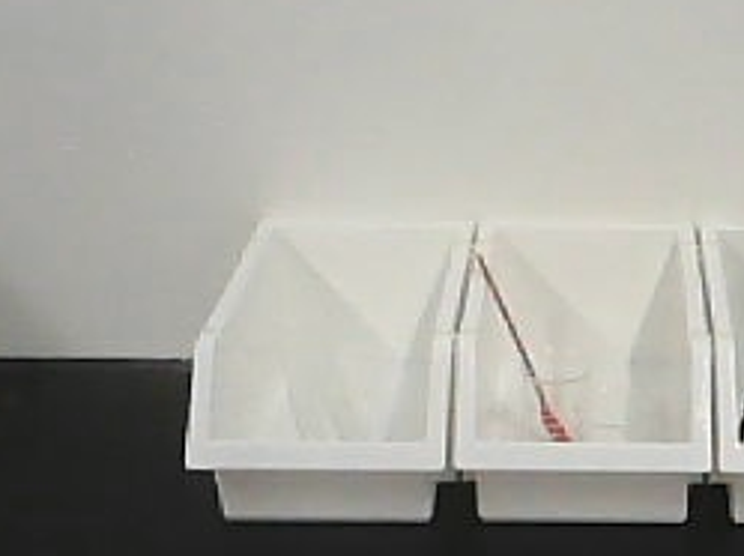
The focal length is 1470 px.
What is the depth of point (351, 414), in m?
1.02
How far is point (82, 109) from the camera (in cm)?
102.9
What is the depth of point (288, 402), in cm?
102.9
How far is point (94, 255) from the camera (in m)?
1.07
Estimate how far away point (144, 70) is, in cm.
101.2
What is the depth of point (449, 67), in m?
1.01
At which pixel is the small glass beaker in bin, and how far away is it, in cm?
(560, 384), 104.4 cm
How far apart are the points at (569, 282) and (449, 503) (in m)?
0.22
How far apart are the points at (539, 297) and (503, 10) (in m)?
0.21
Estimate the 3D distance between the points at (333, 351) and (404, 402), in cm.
7.9
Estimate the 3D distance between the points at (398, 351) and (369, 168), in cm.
13.9
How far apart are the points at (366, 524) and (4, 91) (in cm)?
41.2
